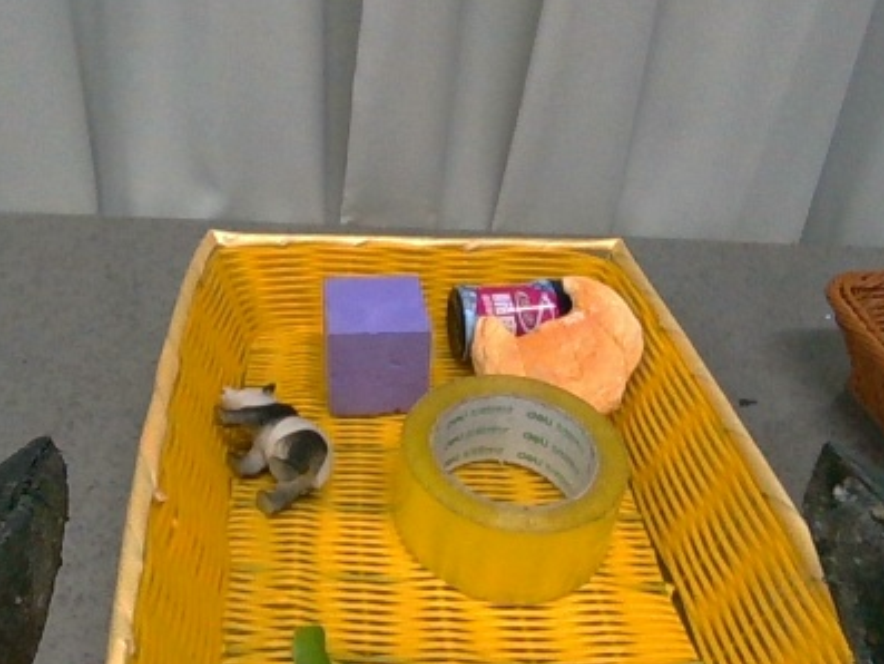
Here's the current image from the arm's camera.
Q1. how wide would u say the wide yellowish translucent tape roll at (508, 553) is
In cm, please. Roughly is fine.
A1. 10cm, roughly.

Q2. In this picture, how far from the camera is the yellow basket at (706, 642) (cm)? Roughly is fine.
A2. About 40cm from the camera.

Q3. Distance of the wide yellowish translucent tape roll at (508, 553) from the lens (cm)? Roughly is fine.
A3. 40cm, roughly.

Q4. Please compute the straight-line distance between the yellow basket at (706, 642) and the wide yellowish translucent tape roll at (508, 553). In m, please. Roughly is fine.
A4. They're about 0.10m apart.

